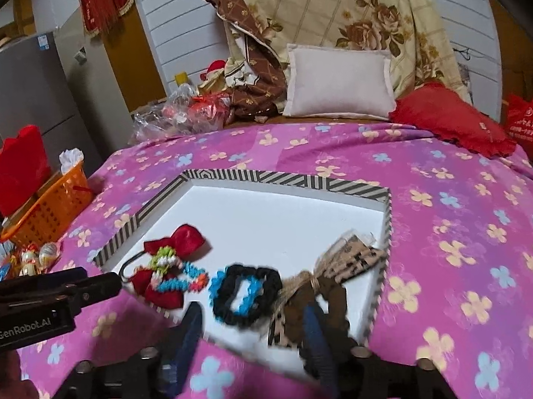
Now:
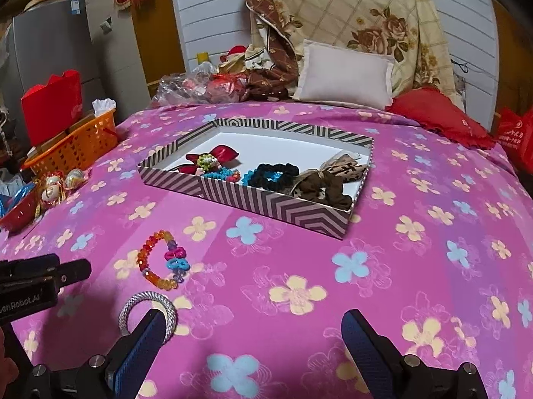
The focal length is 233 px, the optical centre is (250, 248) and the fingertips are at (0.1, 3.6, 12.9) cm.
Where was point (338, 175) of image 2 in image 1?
[340, 279]
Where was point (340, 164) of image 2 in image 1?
[343, 258]
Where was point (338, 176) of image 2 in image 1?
[341, 281]
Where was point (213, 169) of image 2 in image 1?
[173, 271]
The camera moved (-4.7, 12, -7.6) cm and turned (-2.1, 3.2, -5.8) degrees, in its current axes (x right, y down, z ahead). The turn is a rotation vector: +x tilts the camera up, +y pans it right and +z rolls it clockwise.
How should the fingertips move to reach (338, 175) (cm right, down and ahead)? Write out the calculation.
Same point in image 1: (340, 279)
Lens distortion: too large to triangulate
Depth by eye ≈ 27.4 cm
Right of the camera ≈ 11.3 cm
Down from the camera ≈ -9.5 cm
Offset = (right, down, depth) - fingertips = (11.3, -9.5, 27.4) - (0.1, 3.6, 12.9) = (11.2, -13.1, 14.5) cm
Would the fingertips close on that exact spot? no
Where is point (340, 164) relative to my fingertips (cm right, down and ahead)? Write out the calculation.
Same point in image 1: (343, 258)
Lens distortion: too large to triangulate
Depth by eye ≈ 27.5 cm
Right of the camera ≈ 11.8 cm
Down from the camera ≈ -11.1 cm
Offset = (right, down, depth) - fingertips = (11.8, -11.1, 27.5) - (0.1, 3.6, 12.9) = (11.7, -14.7, 14.6) cm
Would the fingertips close on that exact spot? no
